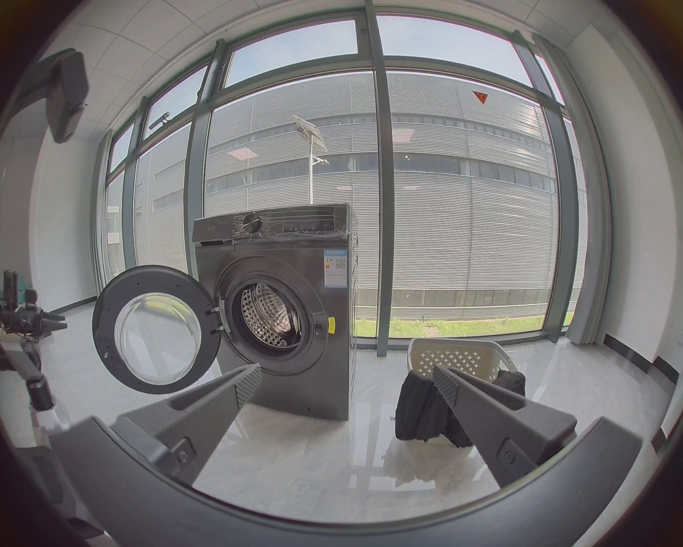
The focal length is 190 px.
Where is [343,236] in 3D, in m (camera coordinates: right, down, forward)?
(0.003, -0.099, 0.486)

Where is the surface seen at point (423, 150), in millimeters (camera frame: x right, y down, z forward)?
(495, -753, 945)

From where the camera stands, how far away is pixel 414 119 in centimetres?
90.2

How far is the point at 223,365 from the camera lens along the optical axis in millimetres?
669

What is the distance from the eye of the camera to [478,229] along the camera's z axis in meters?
1.01

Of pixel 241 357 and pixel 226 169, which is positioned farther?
pixel 226 169

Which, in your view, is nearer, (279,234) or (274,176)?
(279,234)

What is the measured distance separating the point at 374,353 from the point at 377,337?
0.14m

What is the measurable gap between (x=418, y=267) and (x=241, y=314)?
3.340 feet

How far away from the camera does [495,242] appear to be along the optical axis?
3.322ft

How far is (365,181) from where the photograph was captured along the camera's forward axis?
1062 millimetres

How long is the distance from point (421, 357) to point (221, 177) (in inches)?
69.47

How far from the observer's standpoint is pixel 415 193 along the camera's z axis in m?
1.03

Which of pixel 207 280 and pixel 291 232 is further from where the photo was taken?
pixel 207 280

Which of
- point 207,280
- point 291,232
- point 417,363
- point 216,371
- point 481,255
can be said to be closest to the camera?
point 291,232

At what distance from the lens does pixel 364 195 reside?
1.08 metres

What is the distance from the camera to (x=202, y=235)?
21.80 inches

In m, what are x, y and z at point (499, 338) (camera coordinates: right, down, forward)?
(1.178, 0.489, 1.078)

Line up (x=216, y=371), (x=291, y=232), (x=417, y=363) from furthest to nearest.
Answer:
(x=216, y=371) > (x=417, y=363) > (x=291, y=232)

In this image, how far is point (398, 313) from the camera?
120.7 centimetres

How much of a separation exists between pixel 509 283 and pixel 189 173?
2.54 meters

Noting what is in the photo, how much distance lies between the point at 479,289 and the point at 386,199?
34.95 inches

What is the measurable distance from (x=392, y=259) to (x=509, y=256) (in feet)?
2.95
